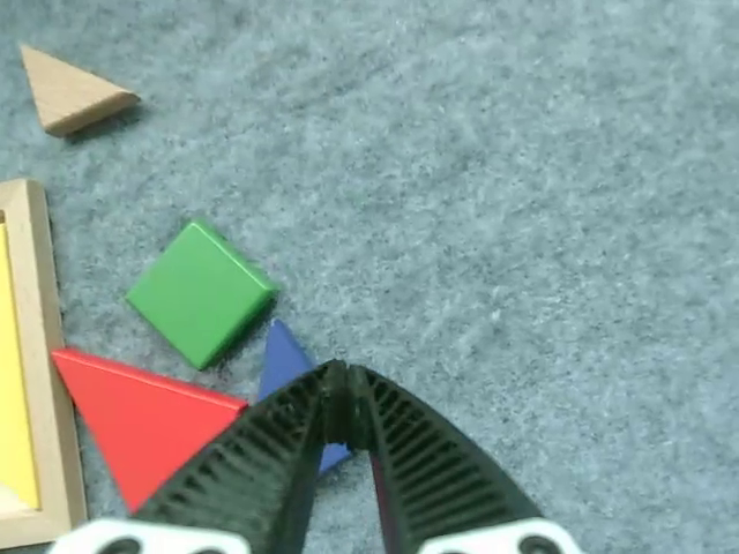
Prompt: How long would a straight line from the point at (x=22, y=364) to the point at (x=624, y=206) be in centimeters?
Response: 20.0 cm

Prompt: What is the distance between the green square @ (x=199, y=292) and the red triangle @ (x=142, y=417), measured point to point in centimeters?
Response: 4.3 cm

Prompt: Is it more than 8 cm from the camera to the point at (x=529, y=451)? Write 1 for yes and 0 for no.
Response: 1

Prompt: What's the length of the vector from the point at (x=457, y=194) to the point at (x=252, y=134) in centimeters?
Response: 7.2 cm

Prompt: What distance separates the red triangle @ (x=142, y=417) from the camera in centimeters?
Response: 16.5 cm

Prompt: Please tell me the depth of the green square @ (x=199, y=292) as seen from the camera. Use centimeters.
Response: 16.4 cm

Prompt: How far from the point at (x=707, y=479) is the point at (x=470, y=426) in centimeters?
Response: 6.9 cm

